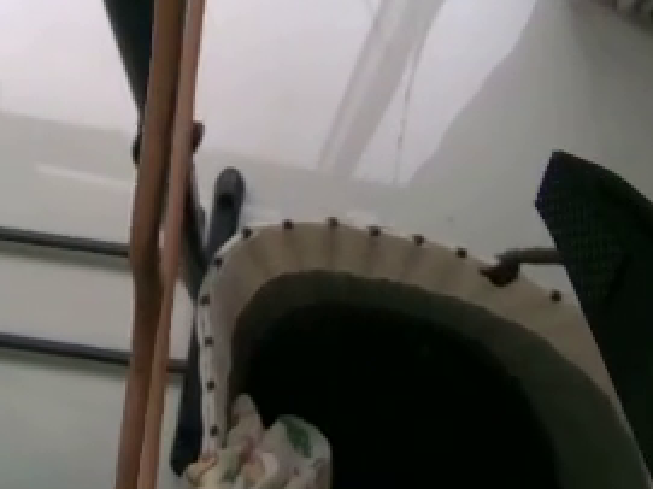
**Say the depth of the surface at 95,319. [centimetres] Leave out the unit.**
102.7

**What's the depth to the surface at 97,215? [centimetres] Leave out the unit.**
105.0

**Tell me the distance from the viewpoint to the surface at 369,18. [centimetres] Leave out the unit.**
114.1

